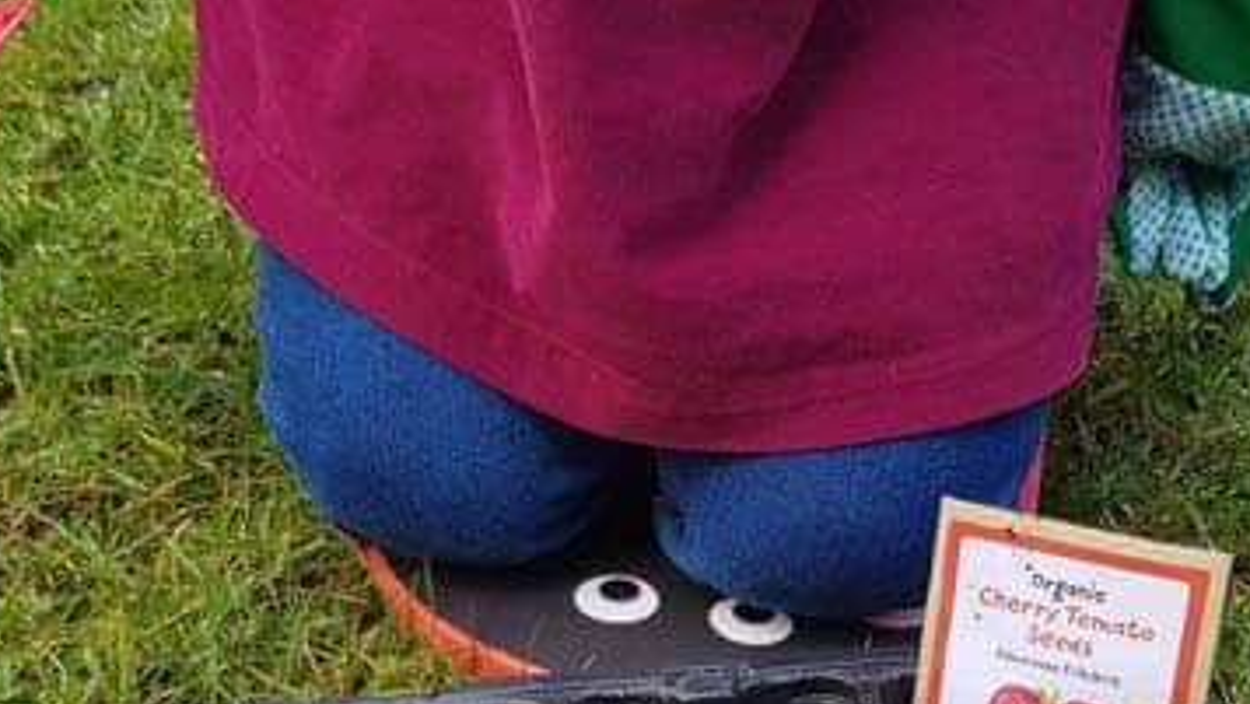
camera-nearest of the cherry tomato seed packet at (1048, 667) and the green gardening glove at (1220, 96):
The cherry tomato seed packet
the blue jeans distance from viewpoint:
74cm
